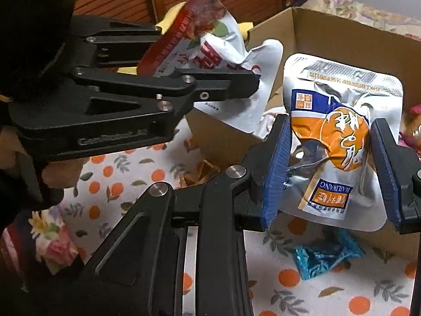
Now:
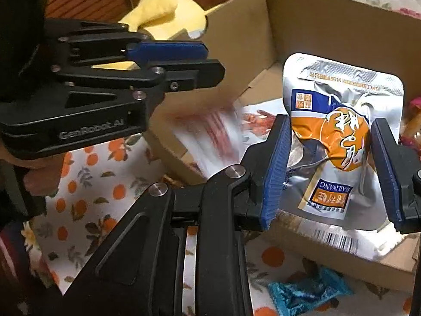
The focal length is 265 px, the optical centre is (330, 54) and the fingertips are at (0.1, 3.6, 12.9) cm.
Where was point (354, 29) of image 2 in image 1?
[365, 47]
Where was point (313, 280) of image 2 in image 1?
[331, 243]
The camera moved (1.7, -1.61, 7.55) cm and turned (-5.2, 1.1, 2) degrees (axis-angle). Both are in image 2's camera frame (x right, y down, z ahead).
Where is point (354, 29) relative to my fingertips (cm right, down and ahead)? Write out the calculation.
Same point in image 1: (365, 47)
Lens distortion: small
Corrected for the turn = (365, 47) rotated by (5.2, -1.1, -2) degrees = (359, 22)
Disparity in y = 22 − 29 = -7 px, too small to triangulate
Depth by eye ≈ 31.3 cm
Right of the camera = (x − centre x) × depth ÷ focal length = (354 − 330) × 31.3 ÷ 265 = 2.8 cm
Down from the camera = (y − centre y) × depth ÷ focal length = (29 − 54) × 31.3 ÷ 265 = -3.0 cm
From the fingertips = (right, down, depth) − fingertips = (2.8, -3.0, 31.3) − (0.1, 3.6, 12.9) = (2.7, -6.6, 18.4) cm
Is that point where the fingertips would close? no
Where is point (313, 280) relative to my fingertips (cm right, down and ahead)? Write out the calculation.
Same point in image 1: (331, 243)
Lens distortion: too large to triangulate
Depth by eye ≈ 15.7 cm
Right of the camera ≈ -1.4 cm
Down from the camera ≈ 18.5 cm
From the fingertips = (right, down, depth) − fingertips = (-1.4, 18.5, 15.7) − (0.1, 3.6, 12.9) = (-1.5, 14.9, 2.8) cm
Is that point where the fingertips would close? no
